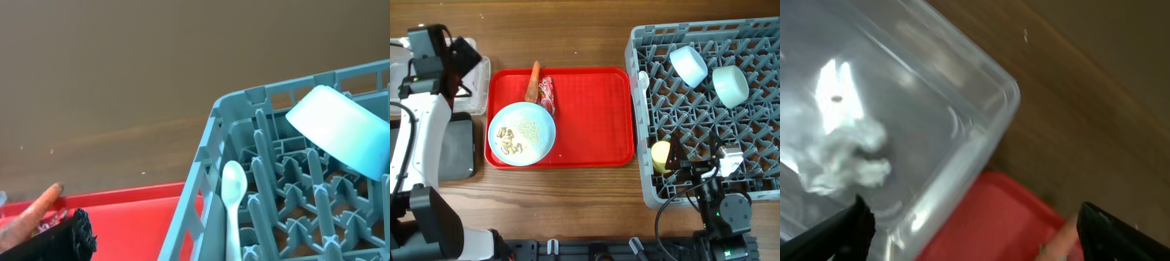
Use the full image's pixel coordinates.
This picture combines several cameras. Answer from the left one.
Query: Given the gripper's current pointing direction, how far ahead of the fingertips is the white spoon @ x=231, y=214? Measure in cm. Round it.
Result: 18 centimeters ahead.
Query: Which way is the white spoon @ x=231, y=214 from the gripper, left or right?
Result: Confirmed: left.
